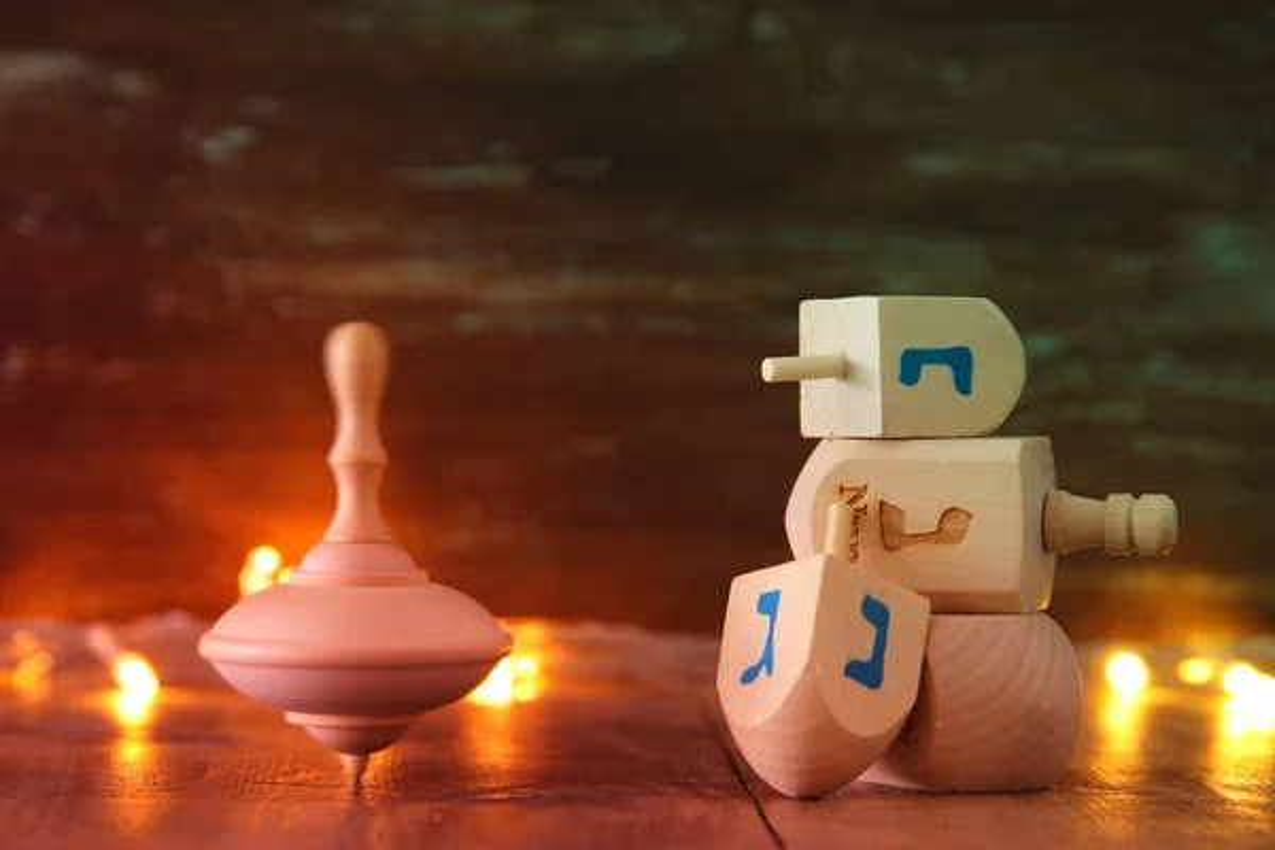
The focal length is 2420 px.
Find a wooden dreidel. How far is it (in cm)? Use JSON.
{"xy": [358, 600], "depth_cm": 38.9}
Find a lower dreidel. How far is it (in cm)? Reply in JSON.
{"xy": [819, 666], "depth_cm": 38.7}
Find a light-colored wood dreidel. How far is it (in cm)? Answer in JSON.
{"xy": [963, 519], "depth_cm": 41.3}
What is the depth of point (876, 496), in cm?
41.7
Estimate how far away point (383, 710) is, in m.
0.388
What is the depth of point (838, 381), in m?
0.426
